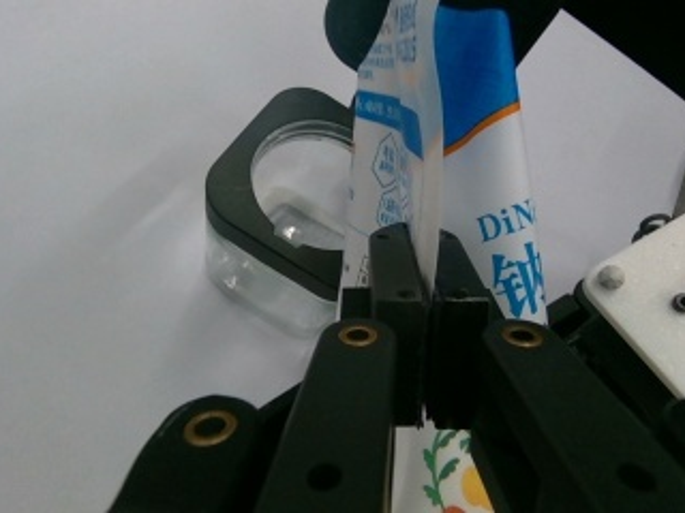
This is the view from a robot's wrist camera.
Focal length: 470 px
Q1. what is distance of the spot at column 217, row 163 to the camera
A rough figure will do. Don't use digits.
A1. seventeen centimetres

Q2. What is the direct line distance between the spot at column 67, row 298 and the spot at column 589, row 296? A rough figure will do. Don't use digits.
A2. twenty-one centimetres

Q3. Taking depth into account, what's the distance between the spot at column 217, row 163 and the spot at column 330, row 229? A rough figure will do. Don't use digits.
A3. ten centimetres

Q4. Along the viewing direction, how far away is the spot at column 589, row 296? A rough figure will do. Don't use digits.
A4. eleven centimetres

